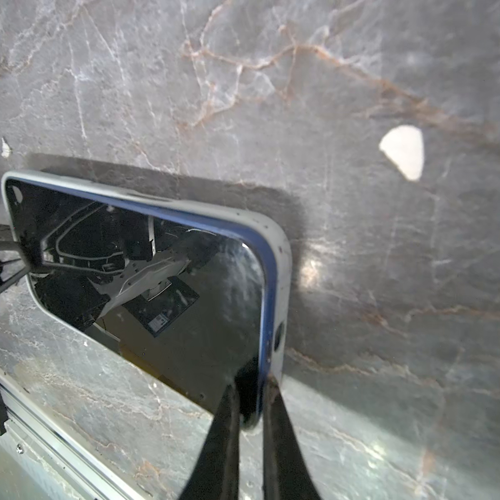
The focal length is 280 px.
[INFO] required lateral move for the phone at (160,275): Left
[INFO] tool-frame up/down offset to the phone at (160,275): Up 3 cm
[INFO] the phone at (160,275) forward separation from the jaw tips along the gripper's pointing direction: 3 cm
